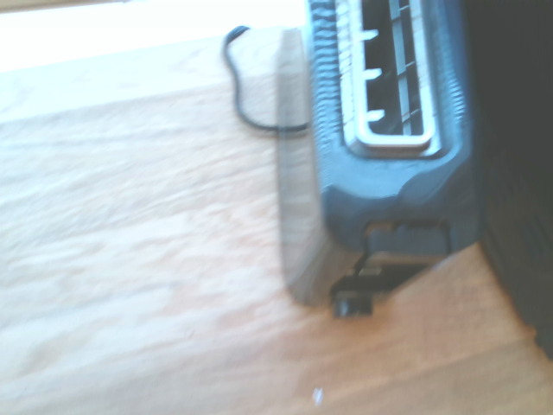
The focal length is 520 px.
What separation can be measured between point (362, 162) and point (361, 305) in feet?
0.519

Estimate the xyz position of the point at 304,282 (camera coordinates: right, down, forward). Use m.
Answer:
(0.017, 0.051, 0.337)

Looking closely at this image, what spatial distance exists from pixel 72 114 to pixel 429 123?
11.16 inches

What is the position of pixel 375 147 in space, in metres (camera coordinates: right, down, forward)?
(0.048, -0.027, 0.255)

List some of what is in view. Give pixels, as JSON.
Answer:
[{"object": "black cord", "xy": [238, 96]}]

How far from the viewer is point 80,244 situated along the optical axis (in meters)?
0.384

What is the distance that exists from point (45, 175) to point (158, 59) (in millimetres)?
131

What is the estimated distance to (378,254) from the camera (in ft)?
0.788

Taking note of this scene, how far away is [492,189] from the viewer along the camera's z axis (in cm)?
37.1

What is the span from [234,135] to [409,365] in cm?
22.1

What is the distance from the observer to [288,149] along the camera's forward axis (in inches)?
15.62

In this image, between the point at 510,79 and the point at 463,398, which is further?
the point at 463,398

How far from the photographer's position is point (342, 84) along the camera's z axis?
264 millimetres

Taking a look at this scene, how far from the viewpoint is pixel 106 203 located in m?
0.396

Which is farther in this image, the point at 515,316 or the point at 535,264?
the point at 515,316

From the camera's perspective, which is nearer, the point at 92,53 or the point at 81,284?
the point at 81,284

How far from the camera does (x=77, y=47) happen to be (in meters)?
0.435

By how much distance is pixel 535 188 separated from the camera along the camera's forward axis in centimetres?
33.9
